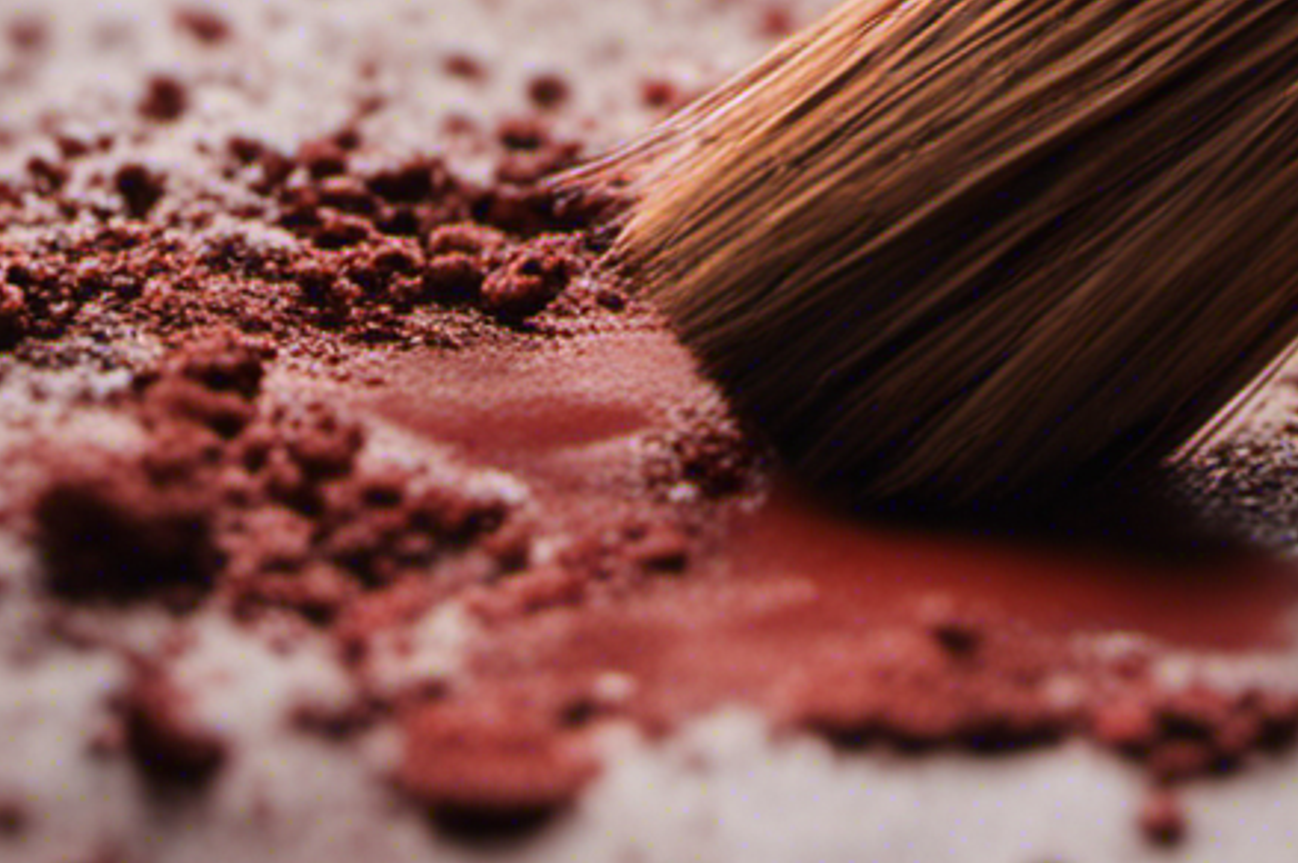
Input: Tell me how far into the scene the red powder streak at (x=805, y=574) sits, measured from the camera. Use mm. No need to be exact. Tell me briefly.
Output: Maybe 194 mm.
Input: Compute the depth of the brown bristle at (x=1154, y=96) in camera coordinates. Use mm. No need to be exact. Answer in a sentence.
Output: That's 197 mm.
Input: Find the real distance, not the image one, between the brown bristle at (x=1154, y=96) and the red powder streak at (x=805, y=574). Use mm. No need to be exact. Tell me briefly.
Output: ~24 mm
Input: What distance separates the spot at (x=483, y=675) from the camera, in mm? No need to be exact. Tell me briefly.
Output: Depth: 188 mm.
Input: What's the range from the camera to the spot at (x=1125, y=66), in mm? No need to be exact. Answer in a sentence.
Output: It's roughly 197 mm from the lens.
Input: The spot at (x=338, y=728) to the spot at (x=196, y=761), how far, in mm? No need to be exact. Tell me briefly.
Output: About 6 mm.
